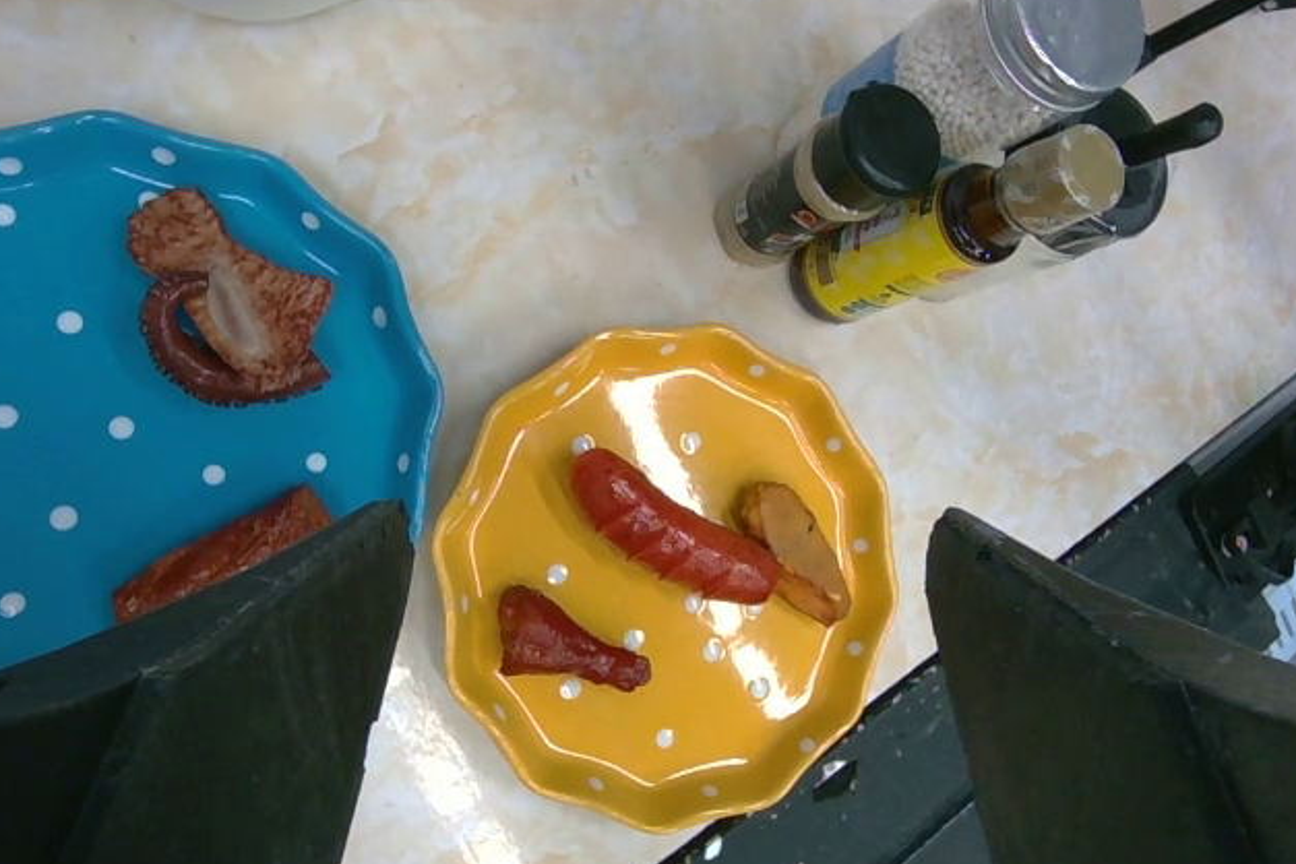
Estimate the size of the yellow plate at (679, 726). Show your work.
Real span ≈ 19.2 cm
Edges: (643, 331), (689, 825)
Span in the image = sqrt((689 - 643)^2 + (825 - 331)^2) = 496 px
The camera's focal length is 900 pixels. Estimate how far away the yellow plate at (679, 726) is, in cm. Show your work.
Distance from the camera = focal length * real span / span in the image = 900 * 19.2 / 496 = 34.8 cm
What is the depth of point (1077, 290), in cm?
47.5
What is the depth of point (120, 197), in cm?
30.1
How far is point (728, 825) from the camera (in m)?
0.371
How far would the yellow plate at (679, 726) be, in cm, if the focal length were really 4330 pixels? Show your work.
Distance from the camera = focal length * real span / span in the image = 4330 * 19.2 / 496 = 167.6 cm
